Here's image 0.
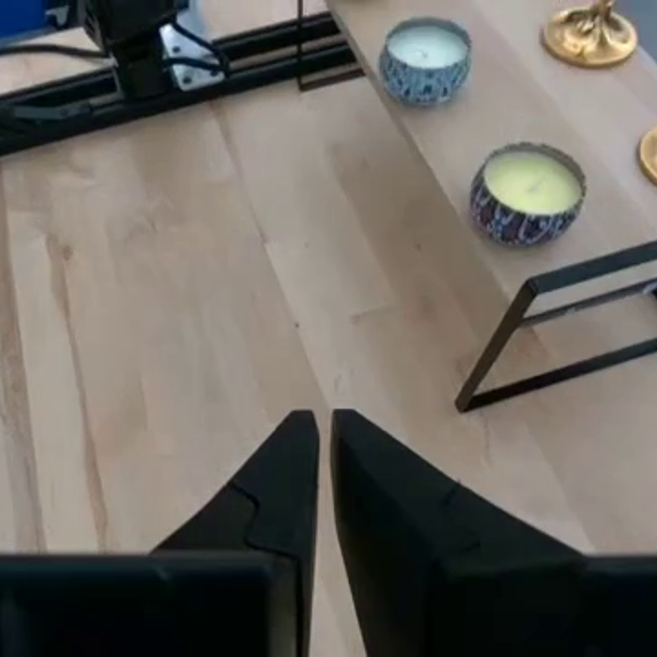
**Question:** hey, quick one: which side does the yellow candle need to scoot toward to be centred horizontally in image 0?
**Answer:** left

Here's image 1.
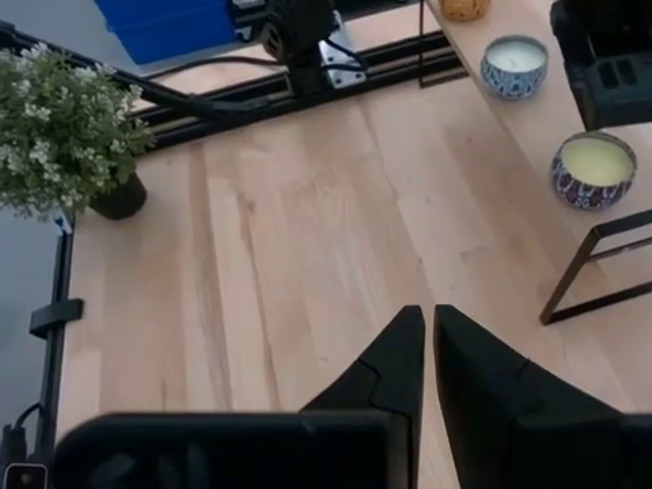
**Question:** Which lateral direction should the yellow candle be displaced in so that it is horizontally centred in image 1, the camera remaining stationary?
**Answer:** left

